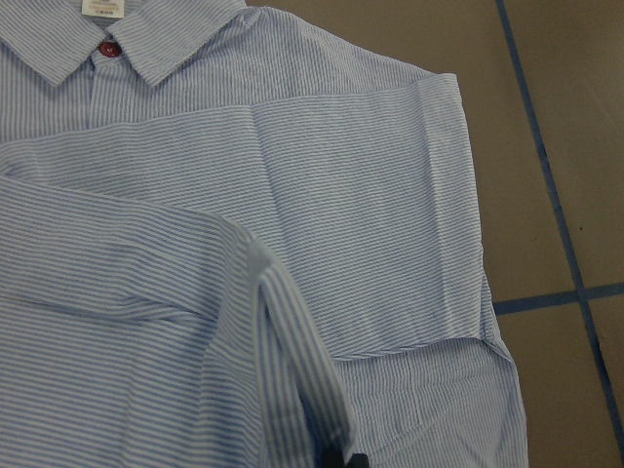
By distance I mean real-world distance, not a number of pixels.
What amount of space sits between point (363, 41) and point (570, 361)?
30.8 centimetres

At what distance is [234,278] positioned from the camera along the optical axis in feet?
0.81

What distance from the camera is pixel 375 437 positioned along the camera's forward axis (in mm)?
279

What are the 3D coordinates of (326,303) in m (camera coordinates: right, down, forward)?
(0.009, 0.044, 0.299)

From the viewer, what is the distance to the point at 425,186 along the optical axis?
350 mm

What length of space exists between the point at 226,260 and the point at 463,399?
192 mm

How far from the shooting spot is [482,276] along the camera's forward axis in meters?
0.34

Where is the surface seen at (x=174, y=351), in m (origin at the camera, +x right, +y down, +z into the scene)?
(-0.079, 0.066, 0.260)

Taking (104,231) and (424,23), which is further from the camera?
(424,23)

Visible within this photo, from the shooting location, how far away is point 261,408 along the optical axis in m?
0.18

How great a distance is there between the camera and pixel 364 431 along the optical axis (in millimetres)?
278

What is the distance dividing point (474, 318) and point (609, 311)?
154mm

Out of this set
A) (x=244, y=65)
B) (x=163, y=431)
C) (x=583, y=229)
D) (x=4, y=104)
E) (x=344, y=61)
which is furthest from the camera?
(x=583, y=229)

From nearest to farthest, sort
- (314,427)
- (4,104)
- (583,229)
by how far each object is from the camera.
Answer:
1. (314,427)
2. (4,104)
3. (583,229)

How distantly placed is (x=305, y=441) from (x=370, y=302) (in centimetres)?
15.0

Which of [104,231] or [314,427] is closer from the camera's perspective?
[314,427]

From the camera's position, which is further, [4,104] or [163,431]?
[4,104]

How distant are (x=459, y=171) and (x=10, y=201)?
306 millimetres

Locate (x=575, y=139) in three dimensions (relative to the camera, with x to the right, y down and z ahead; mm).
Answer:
(250, -92, 430)

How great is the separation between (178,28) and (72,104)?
9.3 cm

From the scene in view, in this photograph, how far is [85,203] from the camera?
266 millimetres

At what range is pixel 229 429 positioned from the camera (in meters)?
0.24

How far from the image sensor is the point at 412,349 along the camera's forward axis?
309 mm
